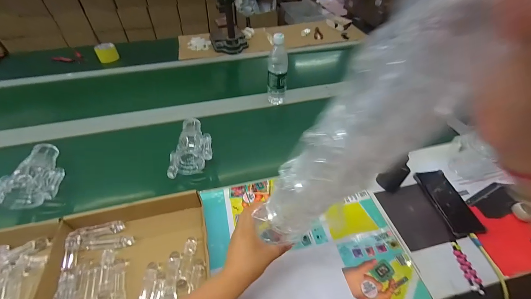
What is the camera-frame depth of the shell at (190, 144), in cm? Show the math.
Edge pixels: (196, 118), (171, 179)
Physical size across the view ≈ 18.3 cm
Size in the image = sqrt((196 - 171)^2 + (179 - 118)^2) = 66 px
Focal length ≈ 240 px
Distance = focal length * physical size / size in the image = 240 * 18.3 / 66 = 66.5 cm
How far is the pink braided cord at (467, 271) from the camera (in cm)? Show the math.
Edge pixels: (453, 241), (482, 295)
Physical size across the view ≈ 12.0 cm
Size in the image = sqrt((482 - 453)^2 + (295 - 241)^2) = 61 px
Distance = focal length * physical size / size in the image = 240 * 12.0 / 61 = 47.2 cm
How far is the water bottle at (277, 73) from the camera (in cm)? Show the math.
Edge pixels: (280, 32), (274, 105)
Physical size across the view ≈ 23.3 cm
Size in the image = sqrt((280 - 274)^2 + (105 - 32)^2) = 73 px
Distance = focal length * physical size / size in the image = 240 * 23.3 / 73 = 76.6 cm
